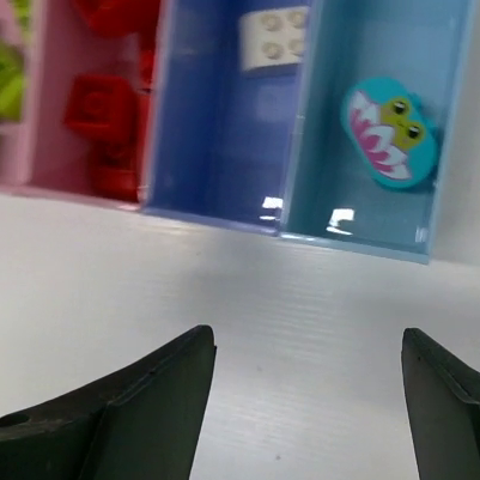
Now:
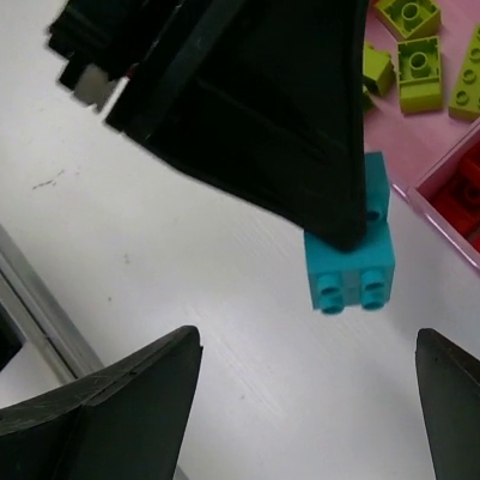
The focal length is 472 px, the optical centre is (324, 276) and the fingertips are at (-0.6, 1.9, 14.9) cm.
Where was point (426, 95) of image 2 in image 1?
[19, 90]
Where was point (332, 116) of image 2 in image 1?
out of view
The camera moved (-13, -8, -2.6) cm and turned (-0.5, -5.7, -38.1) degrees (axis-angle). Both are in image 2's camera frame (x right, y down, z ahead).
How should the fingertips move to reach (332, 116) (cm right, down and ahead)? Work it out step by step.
Match in image 1: out of view, so can't triangulate
Estimated depth: about 13.1 cm
Right of the camera = (x - centre x) * depth / focal length = (332 - 324) * 13.1 / 472 = 0.2 cm
Down from the camera = (y - centre y) * depth / focal length = (116 - 276) * 13.1 / 472 = -4.4 cm
Offset = (right, down, depth) - fingertips = (0.2, -4.4, 13.1) - (-0.6, 1.9, 14.9) = (0.8, -6.3, -1.8) cm
Between the fingers? no
